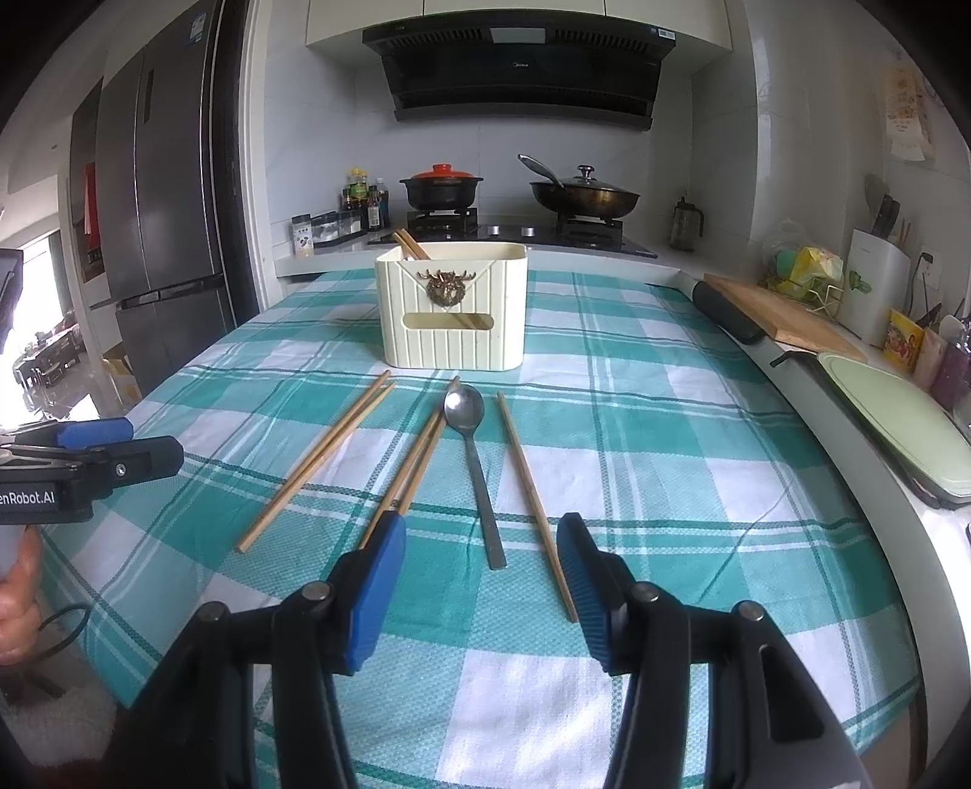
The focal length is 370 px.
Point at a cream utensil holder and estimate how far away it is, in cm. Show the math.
Pixel: (429, 332)
Endpoints: (379, 303), (525, 307)
Size in the image = √((525 − 379)² + (307 − 303)²) = 146 px
Actual size ≈ 15.6 cm
Depth = focal length × actual size ÷ size in the image = 370 × 15.6 ÷ 146 = 39.5 cm
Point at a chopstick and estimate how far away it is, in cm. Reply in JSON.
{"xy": [504, 409], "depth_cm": 34.2}
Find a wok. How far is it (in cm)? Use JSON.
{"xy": [581, 195], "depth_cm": 81.6}
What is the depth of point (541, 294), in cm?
65.4
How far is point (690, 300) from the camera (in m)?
0.672
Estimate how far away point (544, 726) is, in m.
0.129
